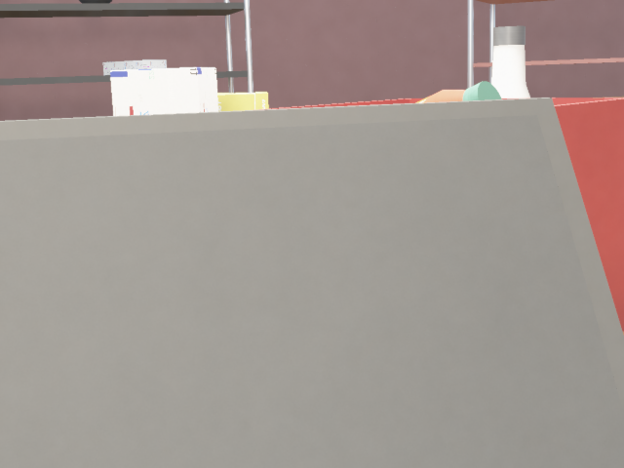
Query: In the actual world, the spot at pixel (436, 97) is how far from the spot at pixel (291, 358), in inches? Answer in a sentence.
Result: The Euclidean distance from the spot at pixel (436, 97) to the spot at pixel (291, 358) measures 14.1 in.
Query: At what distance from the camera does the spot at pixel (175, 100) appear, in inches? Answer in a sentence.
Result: The spot at pixel (175, 100) lies at roughly 25.7 in from the camera.
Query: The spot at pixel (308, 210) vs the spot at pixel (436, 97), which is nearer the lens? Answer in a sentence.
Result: Of the spot at pixel (308, 210) and the spot at pixel (436, 97), the lower depth value goes to the spot at pixel (308, 210).
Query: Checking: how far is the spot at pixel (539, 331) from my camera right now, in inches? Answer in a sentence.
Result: The spot at pixel (539, 331) is at a depth of 11.4 in.
